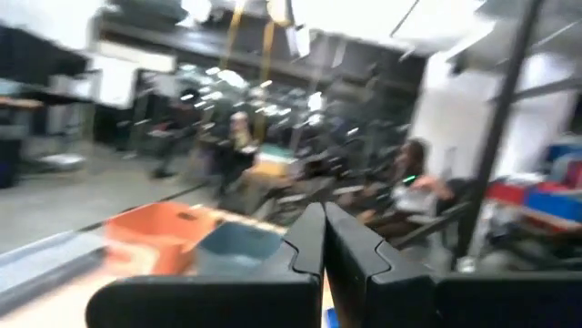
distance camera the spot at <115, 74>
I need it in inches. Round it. Around 134 inches
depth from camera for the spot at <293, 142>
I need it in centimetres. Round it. Around 344 centimetres
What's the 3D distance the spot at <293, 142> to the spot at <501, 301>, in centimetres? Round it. Around 342 centimetres
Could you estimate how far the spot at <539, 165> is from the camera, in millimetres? Around 3189 millimetres
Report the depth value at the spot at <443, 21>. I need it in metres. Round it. Around 2.92 metres
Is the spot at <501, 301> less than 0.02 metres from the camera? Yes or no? No
